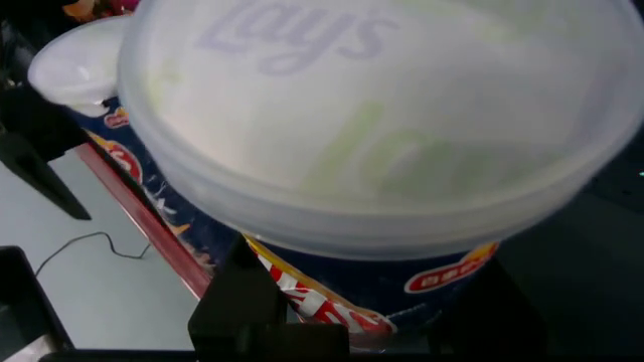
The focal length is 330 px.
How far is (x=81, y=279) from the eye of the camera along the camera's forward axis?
132.5 centimetres

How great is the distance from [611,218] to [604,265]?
0.051 meters

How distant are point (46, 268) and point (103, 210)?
30.7 centimetres

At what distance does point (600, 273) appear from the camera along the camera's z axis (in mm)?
248

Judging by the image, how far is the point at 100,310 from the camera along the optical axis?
1.233 meters

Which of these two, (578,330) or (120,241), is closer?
(578,330)

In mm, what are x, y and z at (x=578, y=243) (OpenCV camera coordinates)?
(209, 51, 265)

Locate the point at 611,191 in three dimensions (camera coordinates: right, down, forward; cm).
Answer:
(25.5, 1.0, 28.7)

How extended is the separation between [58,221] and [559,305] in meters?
1.884

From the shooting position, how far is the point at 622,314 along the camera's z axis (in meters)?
0.230

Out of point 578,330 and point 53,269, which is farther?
point 53,269

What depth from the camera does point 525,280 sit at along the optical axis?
25.1 centimetres

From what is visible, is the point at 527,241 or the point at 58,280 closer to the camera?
the point at 527,241

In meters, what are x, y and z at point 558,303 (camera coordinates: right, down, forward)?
(0.174, 0.089, 0.238)

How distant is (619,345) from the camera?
21.9cm

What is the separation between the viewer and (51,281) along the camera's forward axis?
1.346 metres

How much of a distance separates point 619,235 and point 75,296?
162.6cm

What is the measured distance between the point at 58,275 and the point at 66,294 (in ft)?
0.373

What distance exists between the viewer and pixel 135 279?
1276mm

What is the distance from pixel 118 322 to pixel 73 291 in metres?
0.277

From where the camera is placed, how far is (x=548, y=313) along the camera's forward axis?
9.25 inches
